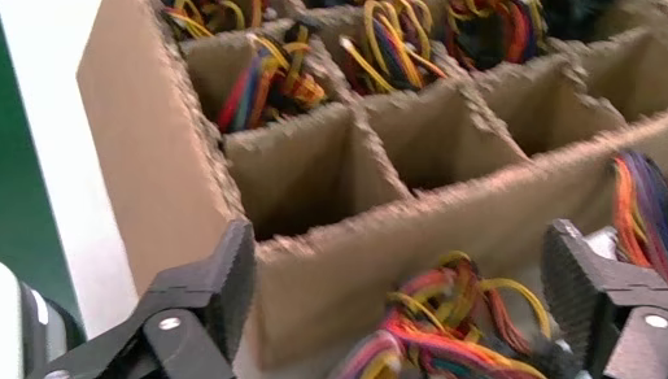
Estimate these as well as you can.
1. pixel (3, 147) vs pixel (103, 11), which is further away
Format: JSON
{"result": "pixel (3, 147)"}
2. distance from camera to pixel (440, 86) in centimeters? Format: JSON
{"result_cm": 40.8}
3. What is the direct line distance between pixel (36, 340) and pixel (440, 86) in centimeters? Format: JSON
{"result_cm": 96.7}
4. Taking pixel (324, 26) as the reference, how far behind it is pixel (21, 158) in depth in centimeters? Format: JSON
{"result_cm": 108.9}
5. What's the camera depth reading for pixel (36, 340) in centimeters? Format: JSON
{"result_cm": 105.4}
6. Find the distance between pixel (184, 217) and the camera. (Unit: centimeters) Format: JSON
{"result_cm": 34.8}
